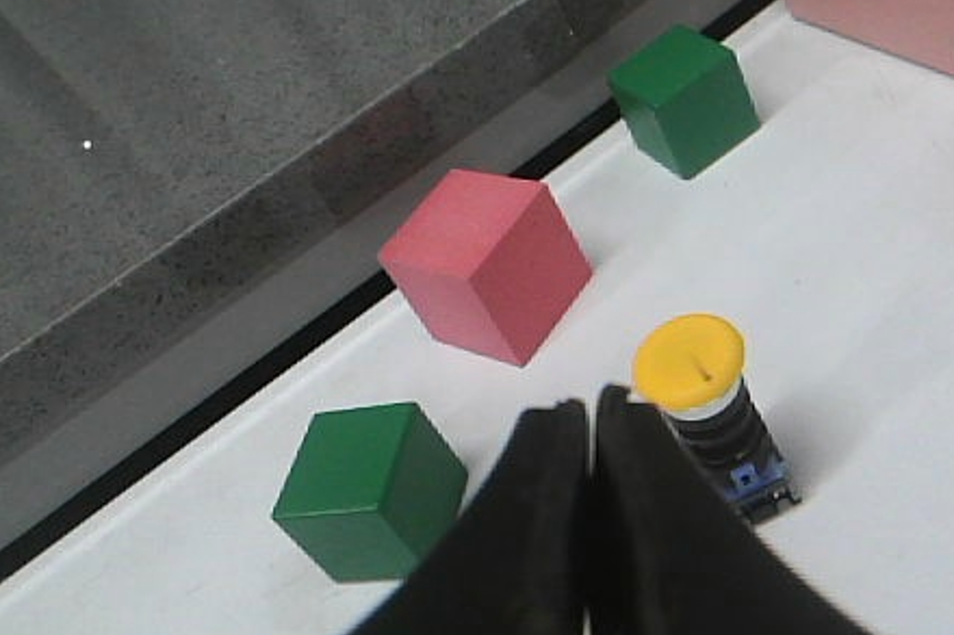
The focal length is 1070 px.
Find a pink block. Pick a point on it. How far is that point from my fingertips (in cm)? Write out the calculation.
Where the fingertips would meet: at (583, 537), depth: about 11.6 cm
Pink block: at (486, 261), depth: about 44.0 cm
Ahead = object depth - fingertip depth = 44.0 - 11.6 = 32.4 cm
Right of the fingertips: about -4.1 cm
Down from the fingertips: about -2.2 cm
Total distance = sqrt(ahead^2 + right^2 + down^2) = sqrt(32.4^2 + (-4.1)^2 + (-2.2)^2) = 32.7 cm
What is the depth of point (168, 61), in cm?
63.7
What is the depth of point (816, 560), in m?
0.353
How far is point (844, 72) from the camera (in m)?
0.530
